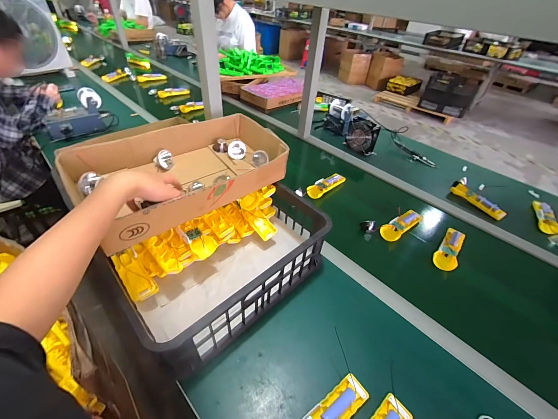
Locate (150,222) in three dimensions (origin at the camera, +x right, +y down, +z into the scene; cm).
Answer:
(-22.1, 2.2, 44.6)

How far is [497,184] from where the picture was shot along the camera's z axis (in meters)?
0.895

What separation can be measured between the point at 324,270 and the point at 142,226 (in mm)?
396

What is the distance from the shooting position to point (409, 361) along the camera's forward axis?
1.554 ft

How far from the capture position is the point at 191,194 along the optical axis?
46.5cm

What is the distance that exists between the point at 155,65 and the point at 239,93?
80.3 centimetres

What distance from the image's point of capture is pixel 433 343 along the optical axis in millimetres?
496

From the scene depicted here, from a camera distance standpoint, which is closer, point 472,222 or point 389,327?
point 389,327

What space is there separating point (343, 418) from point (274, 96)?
125.8 centimetres

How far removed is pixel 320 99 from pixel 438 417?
188.8 cm

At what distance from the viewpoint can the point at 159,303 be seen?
0.522m

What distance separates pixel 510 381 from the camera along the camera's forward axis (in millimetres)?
440

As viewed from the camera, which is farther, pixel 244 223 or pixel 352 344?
pixel 244 223

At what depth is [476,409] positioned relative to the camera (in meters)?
0.425

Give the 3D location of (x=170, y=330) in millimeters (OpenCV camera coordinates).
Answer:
(-198, 221, 472)

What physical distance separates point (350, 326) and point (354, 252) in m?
0.290

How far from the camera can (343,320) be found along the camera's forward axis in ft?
1.721

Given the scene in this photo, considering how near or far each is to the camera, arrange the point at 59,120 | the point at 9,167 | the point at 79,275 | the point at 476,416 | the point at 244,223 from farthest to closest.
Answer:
the point at 9,167, the point at 59,120, the point at 244,223, the point at 476,416, the point at 79,275

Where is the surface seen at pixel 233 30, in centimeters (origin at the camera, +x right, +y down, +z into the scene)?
(-31.1, -123.2, 178.0)

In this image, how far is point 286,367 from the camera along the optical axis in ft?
1.509

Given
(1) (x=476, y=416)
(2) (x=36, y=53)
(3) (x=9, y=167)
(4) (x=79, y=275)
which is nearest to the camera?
(4) (x=79, y=275)

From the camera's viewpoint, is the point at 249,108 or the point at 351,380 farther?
the point at 249,108

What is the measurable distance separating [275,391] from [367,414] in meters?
0.149
